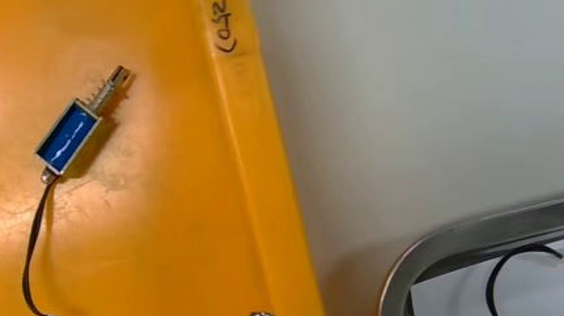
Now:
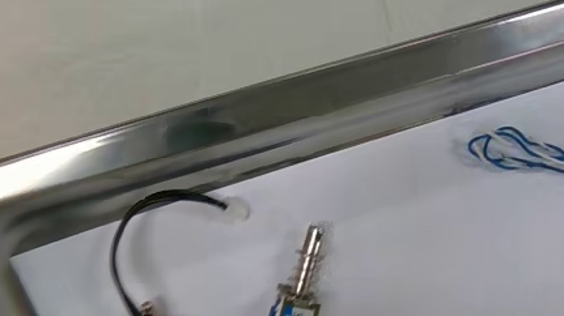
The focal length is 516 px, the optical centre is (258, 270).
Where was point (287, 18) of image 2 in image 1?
out of view
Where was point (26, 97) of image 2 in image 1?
[432, 176]
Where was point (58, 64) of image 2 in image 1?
[456, 155]
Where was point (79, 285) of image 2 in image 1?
[447, 306]
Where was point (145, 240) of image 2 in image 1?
[497, 277]
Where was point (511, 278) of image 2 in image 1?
out of view
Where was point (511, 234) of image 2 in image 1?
out of view
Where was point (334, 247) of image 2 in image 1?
out of view
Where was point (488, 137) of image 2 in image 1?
out of view
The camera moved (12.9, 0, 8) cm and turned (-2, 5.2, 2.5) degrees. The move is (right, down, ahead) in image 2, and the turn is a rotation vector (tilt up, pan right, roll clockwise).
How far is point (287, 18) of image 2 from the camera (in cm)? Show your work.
Match in image 1: out of view, so can't triangulate
Estimated depth ≈ 16.4 cm
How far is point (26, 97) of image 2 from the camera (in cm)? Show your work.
Match in image 1: (432, 176)
Lens distortion: small
Without the rotation = (432, 176) rotated by (2, -5.2, -2.5) degrees = (378, 154)
Parallax in x = 378 - 26 = 352 px
Pixels from centre = 378 - 258 = 120 px
Depth = (focal length × move right - pixels from centre × move ahead) / parallax = (516 × 12.9 - 120 × 8) / 352 = (6656.4 - 960) / 352 = 5696.4 / 352 = 16.2 cm
